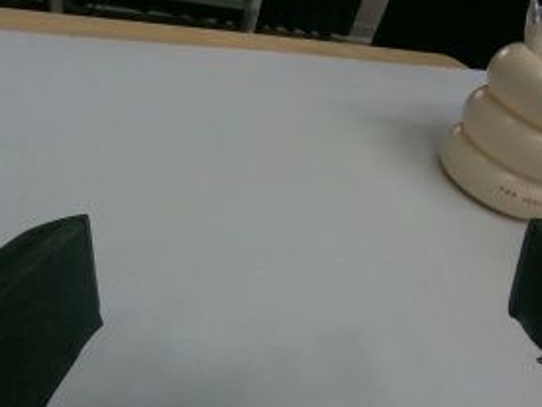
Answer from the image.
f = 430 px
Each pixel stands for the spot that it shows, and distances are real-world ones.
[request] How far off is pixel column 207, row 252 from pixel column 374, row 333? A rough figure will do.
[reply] 85 mm
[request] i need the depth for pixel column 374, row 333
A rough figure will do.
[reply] 193 mm
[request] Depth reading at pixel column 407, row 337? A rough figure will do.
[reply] 197 mm
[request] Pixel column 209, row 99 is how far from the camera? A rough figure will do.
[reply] 317 mm
